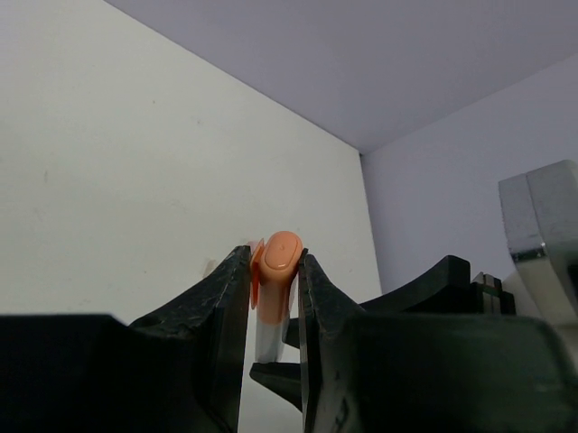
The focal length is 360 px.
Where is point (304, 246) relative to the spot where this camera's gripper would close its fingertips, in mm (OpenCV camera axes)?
(38, 37, 563)

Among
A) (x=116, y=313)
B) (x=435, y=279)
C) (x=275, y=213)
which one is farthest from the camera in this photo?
(x=275, y=213)

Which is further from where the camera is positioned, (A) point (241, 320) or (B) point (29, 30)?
(B) point (29, 30)

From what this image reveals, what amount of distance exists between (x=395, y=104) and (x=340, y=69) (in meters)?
0.190

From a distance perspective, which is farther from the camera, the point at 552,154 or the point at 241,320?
the point at 552,154

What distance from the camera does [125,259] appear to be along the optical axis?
0.445 meters

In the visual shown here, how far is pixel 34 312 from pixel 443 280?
0.394 meters

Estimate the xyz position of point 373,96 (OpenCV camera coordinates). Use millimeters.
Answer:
(192, -282, 805)

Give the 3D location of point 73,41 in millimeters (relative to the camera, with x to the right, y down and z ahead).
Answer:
(-293, -244, 477)

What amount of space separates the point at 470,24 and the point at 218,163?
20.35 inches

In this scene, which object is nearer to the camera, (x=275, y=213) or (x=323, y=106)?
(x=275, y=213)

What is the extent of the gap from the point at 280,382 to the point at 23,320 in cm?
16.8

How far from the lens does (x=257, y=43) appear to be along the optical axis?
64.7 centimetres

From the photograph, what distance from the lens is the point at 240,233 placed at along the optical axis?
598mm

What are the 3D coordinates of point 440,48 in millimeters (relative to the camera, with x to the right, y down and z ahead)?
(293, -333, 681)

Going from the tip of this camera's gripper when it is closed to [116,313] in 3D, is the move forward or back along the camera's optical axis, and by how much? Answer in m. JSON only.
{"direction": "forward", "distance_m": 0.269}

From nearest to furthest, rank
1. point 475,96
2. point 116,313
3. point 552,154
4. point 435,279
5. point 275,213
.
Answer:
point 435,279, point 116,313, point 275,213, point 552,154, point 475,96

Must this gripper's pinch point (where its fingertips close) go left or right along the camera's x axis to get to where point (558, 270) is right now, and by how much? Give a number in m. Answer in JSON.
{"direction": "right", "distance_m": 0.080}

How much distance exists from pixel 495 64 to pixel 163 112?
0.670 metres

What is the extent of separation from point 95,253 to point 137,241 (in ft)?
0.182

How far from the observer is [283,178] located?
2.379 feet

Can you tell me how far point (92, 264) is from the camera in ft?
1.361

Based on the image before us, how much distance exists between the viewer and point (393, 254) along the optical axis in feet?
3.032

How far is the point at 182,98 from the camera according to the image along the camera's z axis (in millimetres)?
591

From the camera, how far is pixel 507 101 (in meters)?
0.803

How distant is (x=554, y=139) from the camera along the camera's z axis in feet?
2.374

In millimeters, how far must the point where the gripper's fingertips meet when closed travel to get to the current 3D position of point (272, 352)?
57
